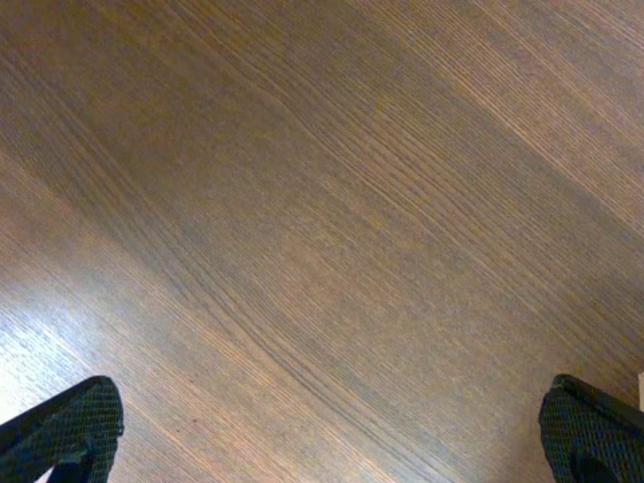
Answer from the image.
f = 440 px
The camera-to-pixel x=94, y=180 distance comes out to 37.5 cm.
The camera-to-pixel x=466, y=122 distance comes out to 34.8 cm.
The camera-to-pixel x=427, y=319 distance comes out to 35.2 cm.
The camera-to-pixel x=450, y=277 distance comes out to 35.0 cm.
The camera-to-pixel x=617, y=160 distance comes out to 33.8 cm.
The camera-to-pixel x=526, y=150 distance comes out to 34.4 cm.
